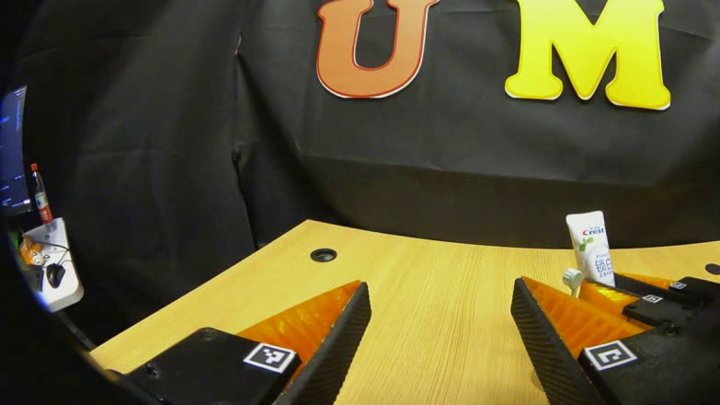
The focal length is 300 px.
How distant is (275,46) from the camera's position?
1.902 feet

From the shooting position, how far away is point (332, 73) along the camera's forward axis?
0.569 m

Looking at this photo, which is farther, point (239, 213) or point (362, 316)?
point (239, 213)

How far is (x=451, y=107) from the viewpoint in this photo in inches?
19.23

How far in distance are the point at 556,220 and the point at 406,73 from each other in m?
0.439

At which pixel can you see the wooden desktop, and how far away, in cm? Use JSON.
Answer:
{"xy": [429, 341], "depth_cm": 32.4}

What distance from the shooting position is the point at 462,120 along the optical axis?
48.6 cm

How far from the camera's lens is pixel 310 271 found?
490 millimetres

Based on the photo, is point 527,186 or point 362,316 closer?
point 362,316

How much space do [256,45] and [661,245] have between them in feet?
3.493

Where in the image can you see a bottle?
[40, 195]

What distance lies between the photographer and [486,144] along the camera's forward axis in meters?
0.481

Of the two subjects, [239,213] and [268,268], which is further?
[239,213]

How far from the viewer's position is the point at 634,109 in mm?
330

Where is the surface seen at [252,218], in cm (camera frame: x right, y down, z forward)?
(-29.5, 5.5, 76.3)

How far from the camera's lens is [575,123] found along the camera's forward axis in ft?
1.303

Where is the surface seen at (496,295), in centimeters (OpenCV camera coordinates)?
(19.2, 16.6, 38.8)

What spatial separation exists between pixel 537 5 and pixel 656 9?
27.2 centimetres

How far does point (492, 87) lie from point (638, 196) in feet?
1.241
